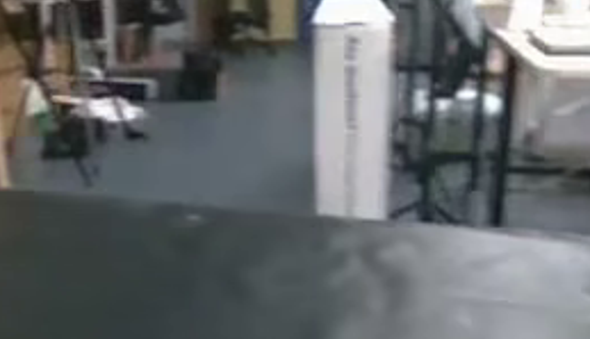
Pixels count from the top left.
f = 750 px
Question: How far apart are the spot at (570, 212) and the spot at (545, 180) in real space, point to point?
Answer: 15.6 inches.

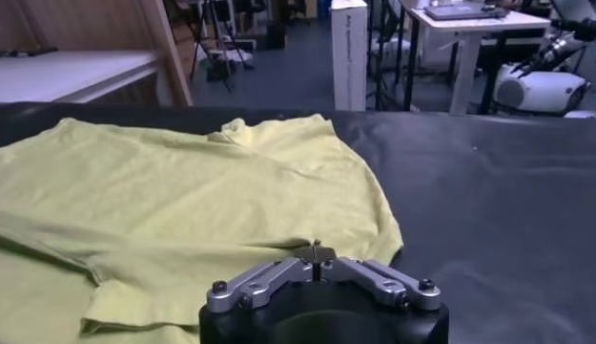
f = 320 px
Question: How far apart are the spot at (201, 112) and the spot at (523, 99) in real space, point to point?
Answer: 98.2 inches.

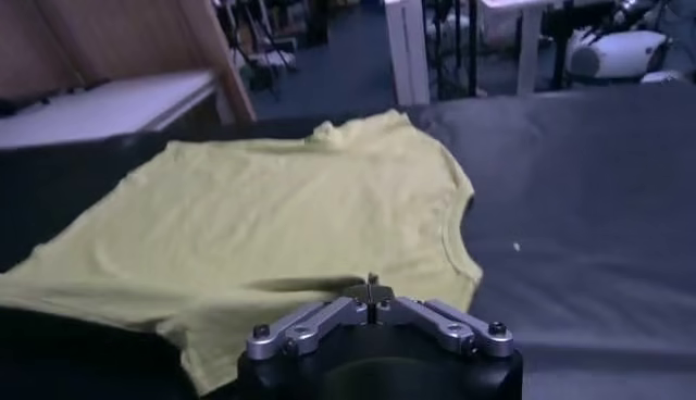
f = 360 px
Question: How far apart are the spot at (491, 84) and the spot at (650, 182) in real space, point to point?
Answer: 102.7 inches.

